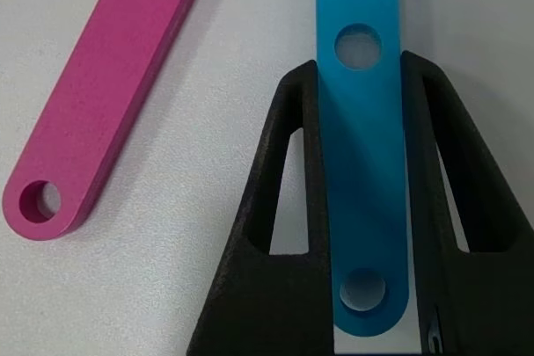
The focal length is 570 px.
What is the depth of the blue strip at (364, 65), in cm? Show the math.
Real size ≈ 1.7 cm
Endpoints: (319, 67), (399, 64)
Apparent size = √((399 - 319)² + (67 - 64)²) = 80 px
Distance from the camera = focal length · real size / apparent size = 570 · 1.7 / 80 = 12.1 cm
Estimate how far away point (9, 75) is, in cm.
13.5
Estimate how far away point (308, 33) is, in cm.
13.3
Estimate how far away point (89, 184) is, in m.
0.12
